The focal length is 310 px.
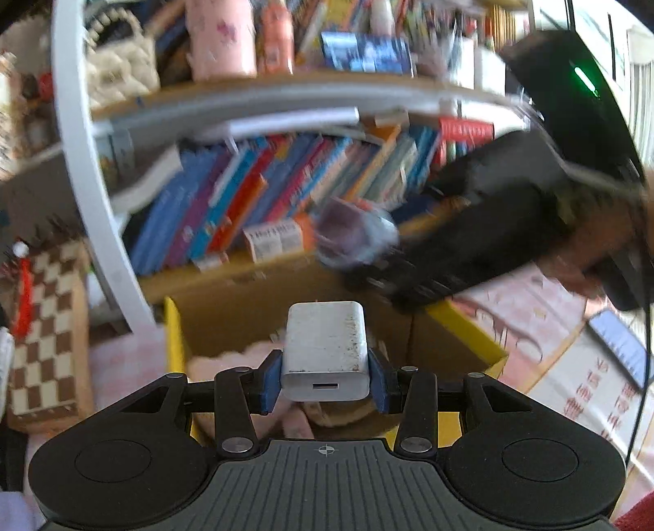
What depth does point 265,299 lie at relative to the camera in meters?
0.328

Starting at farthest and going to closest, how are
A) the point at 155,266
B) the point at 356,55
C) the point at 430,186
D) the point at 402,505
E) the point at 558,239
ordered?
1. the point at 155,266
2. the point at 356,55
3. the point at 430,186
4. the point at 558,239
5. the point at 402,505

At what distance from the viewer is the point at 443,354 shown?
0.884 feet

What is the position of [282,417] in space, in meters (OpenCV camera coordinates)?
(-0.040, 0.119, 0.248)

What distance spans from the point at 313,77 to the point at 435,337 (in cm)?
38.0

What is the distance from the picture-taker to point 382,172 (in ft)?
1.850

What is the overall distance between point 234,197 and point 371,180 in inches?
10.19

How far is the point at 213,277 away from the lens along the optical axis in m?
0.451

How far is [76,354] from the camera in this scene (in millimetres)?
270

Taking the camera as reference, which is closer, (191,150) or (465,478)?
(465,478)

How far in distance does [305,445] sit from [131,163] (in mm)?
662

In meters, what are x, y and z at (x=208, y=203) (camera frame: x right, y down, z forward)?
(-0.191, -0.126, 0.450)

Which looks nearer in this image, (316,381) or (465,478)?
(465,478)

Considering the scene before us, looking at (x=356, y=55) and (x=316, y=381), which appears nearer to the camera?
(x=316, y=381)

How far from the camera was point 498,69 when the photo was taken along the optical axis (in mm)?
454

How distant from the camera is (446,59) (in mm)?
403

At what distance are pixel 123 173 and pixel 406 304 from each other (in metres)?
0.630

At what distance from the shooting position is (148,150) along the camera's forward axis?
0.511 metres

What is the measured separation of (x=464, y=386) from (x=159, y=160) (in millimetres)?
434

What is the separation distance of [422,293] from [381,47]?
459 millimetres

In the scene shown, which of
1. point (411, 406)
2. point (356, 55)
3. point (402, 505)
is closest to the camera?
point (402, 505)

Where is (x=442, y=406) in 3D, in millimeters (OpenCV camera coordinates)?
(38, 41, 91)

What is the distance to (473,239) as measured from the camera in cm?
11.7
